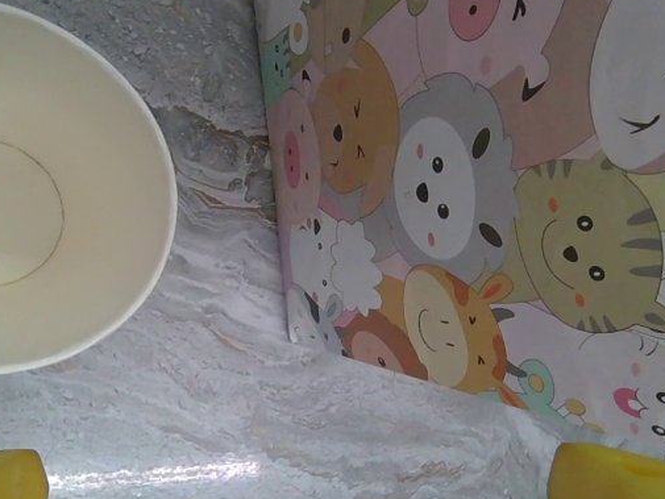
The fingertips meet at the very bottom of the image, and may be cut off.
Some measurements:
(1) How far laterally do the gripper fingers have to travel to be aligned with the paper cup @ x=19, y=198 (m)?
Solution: left by 0.116 m
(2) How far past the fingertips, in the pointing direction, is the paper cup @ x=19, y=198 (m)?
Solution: 0.141 m
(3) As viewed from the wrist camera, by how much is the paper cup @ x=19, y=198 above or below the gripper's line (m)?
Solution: up by 0.010 m
